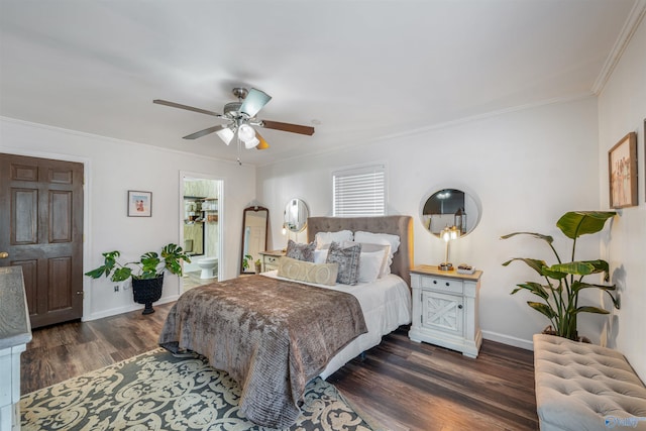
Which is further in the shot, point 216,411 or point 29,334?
point 216,411

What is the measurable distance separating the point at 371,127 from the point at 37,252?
4.51m

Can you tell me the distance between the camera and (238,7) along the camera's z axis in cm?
153

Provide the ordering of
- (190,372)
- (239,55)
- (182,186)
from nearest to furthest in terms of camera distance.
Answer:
(239,55) < (190,372) < (182,186)

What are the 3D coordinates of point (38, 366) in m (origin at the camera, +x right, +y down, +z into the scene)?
(-2.69, 1.44, 2.59)

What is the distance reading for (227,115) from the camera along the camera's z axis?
2.42 meters

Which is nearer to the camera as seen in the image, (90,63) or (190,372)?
(90,63)

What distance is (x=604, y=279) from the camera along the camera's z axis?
89.2 inches

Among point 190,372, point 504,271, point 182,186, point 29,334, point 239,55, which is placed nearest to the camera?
point 29,334

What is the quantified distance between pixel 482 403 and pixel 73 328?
466 centimetres

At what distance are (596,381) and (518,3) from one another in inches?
83.6

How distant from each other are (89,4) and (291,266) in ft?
8.72

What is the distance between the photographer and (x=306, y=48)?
1.90 m

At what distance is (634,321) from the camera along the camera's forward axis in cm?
176

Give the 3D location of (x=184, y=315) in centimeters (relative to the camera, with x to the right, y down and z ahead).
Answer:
(-135, 97, 267)

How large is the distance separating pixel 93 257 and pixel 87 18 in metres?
3.40

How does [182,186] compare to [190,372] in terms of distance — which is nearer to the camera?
[190,372]

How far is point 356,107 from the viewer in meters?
2.91

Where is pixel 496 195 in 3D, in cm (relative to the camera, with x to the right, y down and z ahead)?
(193, -22, 305)

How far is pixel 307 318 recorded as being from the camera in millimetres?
2154

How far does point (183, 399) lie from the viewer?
213 cm

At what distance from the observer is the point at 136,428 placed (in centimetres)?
184

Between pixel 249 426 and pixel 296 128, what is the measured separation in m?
2.37
